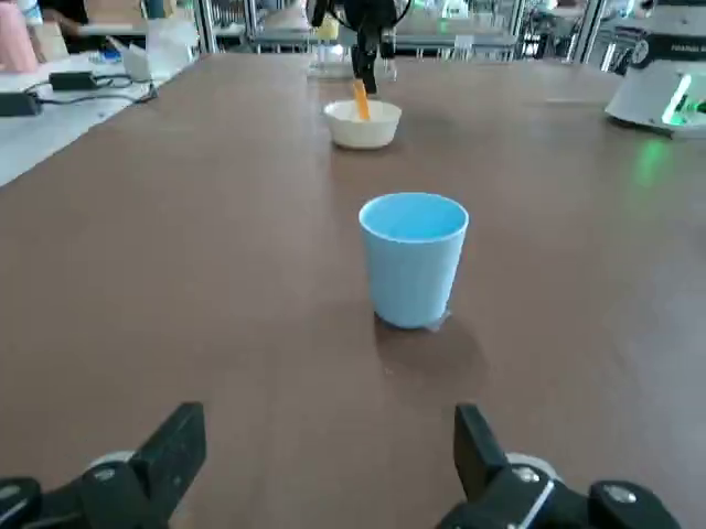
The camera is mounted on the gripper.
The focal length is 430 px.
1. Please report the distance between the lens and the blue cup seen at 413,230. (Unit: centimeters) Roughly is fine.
Approx. 33 centimeters.
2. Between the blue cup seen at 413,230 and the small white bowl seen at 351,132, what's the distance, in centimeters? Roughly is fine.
Approx. 35 centimeters.
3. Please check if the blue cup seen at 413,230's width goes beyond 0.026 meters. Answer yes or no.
Yes.
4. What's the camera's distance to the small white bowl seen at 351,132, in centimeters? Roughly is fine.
Approx. 63 centimeters.
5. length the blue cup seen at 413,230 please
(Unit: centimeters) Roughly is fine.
Approx. 10 centimeters.
